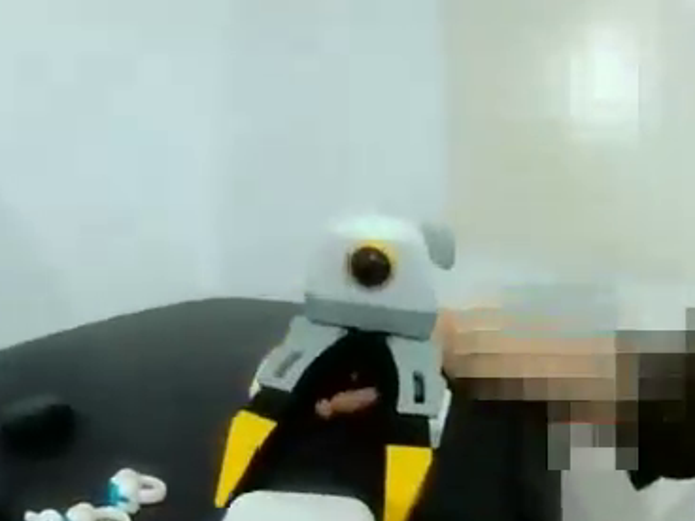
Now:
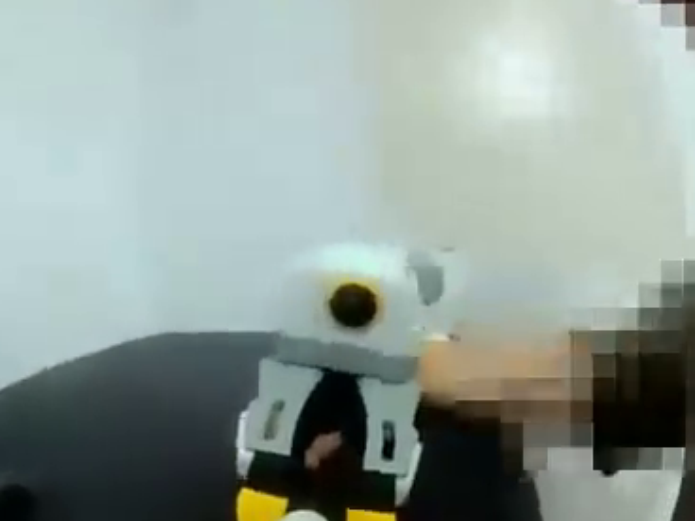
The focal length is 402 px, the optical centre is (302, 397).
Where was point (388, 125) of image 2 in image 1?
[462, 119]
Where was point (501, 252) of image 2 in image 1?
[562, 257]
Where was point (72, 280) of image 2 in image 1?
[141, 233]
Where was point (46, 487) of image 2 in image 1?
[90, 412]
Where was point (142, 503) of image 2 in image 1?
[179, 433]
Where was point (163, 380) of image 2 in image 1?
[218, 335]
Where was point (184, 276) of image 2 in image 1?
[251, 242]
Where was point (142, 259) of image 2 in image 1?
[212, 222]
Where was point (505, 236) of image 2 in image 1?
[567, 242]
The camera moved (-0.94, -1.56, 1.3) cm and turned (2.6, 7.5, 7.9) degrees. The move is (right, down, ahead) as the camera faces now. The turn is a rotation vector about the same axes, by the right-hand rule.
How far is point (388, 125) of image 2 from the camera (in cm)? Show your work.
Match in image 1: (462, 119)
Lens distortion: too large to triangulate
Depth ≈ 53.1 cm
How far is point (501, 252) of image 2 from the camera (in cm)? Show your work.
Match in image 1: (562, 257)
Lens distortion: too large to triangulate
Depth ≈ 56.1 cm
